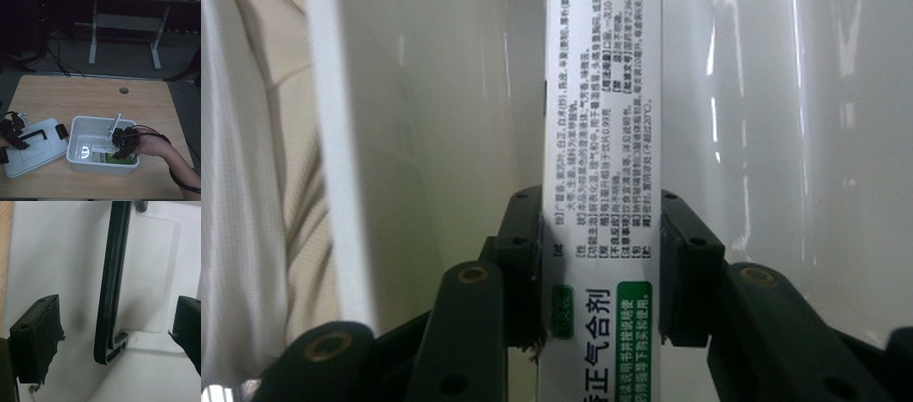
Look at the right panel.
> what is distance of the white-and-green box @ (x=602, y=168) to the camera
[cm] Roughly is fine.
9 centimeters from the camera.
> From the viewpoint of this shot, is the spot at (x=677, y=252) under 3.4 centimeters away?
No
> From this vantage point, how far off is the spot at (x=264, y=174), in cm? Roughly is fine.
The spot at (x=264, y=174) sits about 24 centimeters away.
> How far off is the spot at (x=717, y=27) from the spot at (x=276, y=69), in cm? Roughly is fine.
Best guess: 29 centimeters.
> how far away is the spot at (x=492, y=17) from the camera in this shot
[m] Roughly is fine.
0.21 meters.
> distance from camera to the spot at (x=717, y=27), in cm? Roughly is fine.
Somewhere near 19 centimeters.
